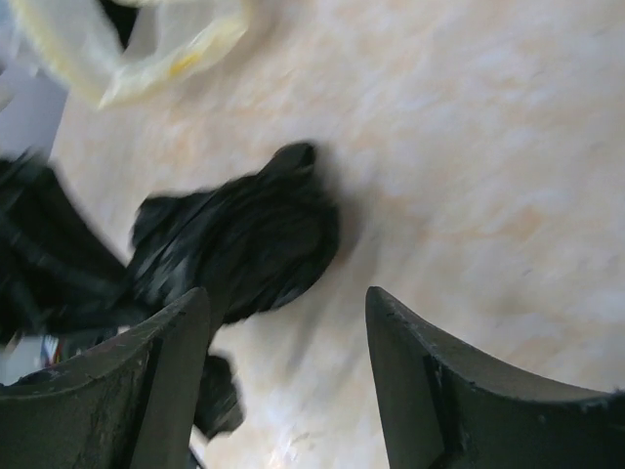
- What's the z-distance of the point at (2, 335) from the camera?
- Approximately 23.3 centimetres
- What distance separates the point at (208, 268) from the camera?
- Approximately 20.6 centimetres
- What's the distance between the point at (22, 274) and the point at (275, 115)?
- Approximately 20.7 centimetres
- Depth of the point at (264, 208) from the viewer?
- Approximately 22.5 centimetres
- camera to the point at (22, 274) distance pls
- Approximately 22.1 centimetres
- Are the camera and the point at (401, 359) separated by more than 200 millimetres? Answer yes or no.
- No
